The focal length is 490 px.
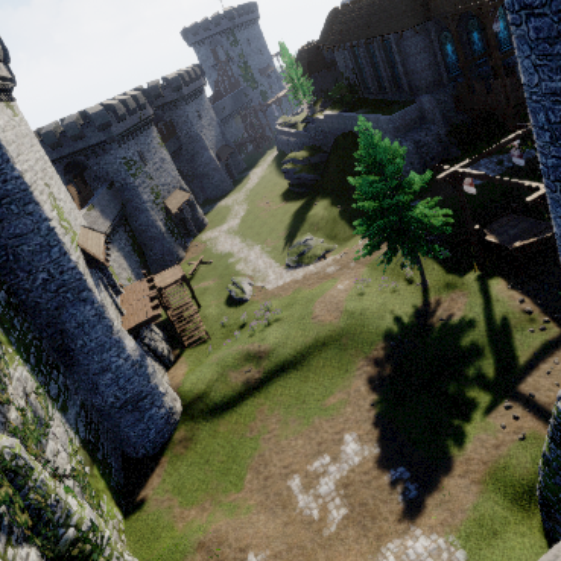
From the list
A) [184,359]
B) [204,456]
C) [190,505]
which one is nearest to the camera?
[190,505]

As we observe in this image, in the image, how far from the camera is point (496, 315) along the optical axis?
24.6m

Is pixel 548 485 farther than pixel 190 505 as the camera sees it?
No

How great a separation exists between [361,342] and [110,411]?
13716mm

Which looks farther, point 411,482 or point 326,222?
point 326,222

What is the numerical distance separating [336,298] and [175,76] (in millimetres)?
42604

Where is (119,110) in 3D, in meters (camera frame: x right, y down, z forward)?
(-15.65, -16.72, 45.84)

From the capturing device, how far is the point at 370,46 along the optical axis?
4355 cm

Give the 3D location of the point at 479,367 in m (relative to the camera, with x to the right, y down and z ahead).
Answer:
(9.30, 3.84, 23.23)

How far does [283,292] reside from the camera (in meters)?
37.4

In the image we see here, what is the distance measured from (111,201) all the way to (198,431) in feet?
85.2

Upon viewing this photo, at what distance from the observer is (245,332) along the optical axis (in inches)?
1336

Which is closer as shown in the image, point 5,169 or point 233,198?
point 5,169

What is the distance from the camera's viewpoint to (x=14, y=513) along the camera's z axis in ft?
51.1

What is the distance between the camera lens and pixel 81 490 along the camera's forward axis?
21408 millimetres

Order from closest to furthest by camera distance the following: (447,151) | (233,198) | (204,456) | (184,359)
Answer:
(204,456) < (184,359) < (447,151) < (233,198)

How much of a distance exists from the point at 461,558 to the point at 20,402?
16.3m

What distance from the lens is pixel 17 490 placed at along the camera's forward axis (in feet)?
53.6

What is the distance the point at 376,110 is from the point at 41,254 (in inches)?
1225

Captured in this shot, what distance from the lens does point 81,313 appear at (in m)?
25.0

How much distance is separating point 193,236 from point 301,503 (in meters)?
39.8

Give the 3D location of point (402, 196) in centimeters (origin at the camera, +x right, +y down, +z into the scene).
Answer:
(636, -446, 2474)

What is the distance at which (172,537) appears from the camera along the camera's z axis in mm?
22927
